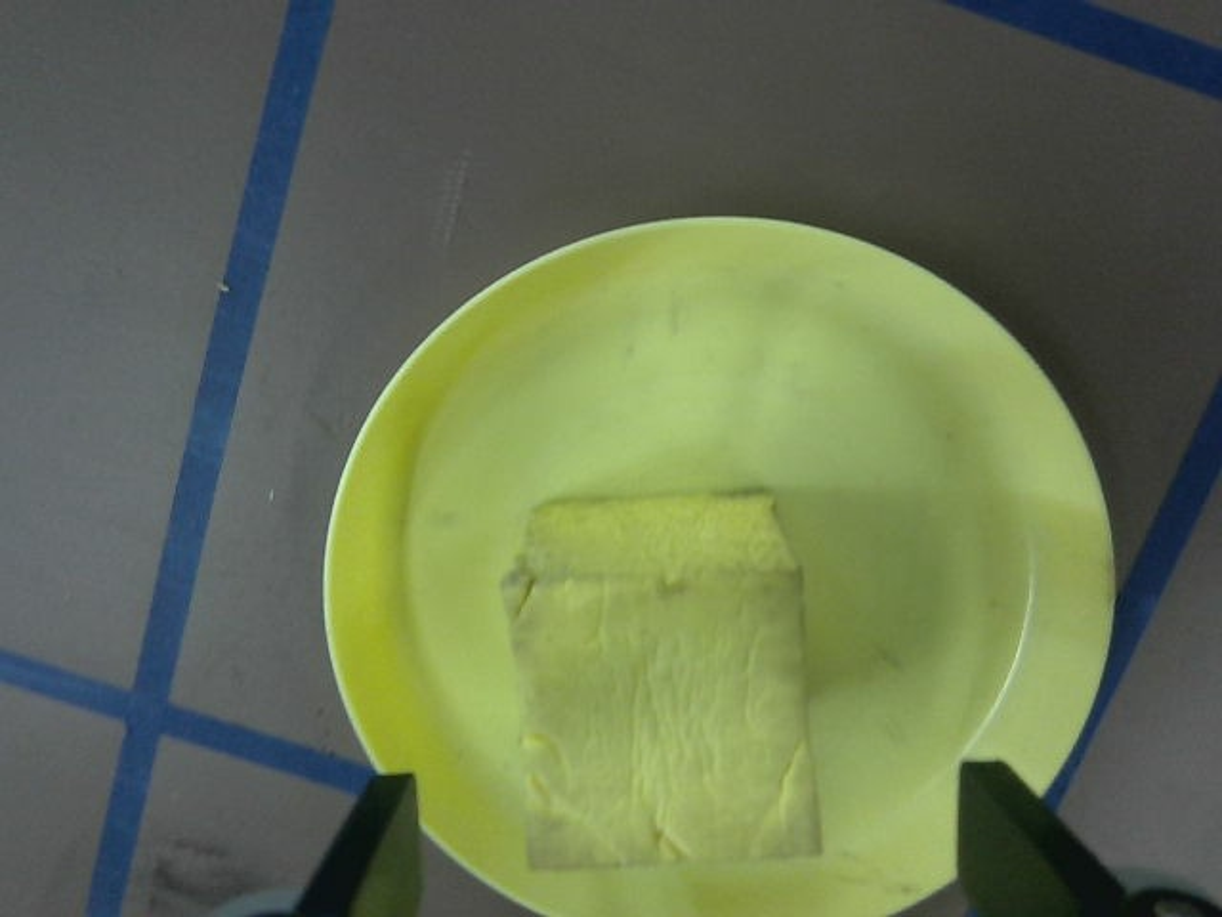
The estimate for the length of the yellow block is 8.0 centimeters.
The estimated depth of the yellow block from the camera is 16.6 centimeters.
A gripper closing on the yellow block needs an opening of about 5.3 centimeters.
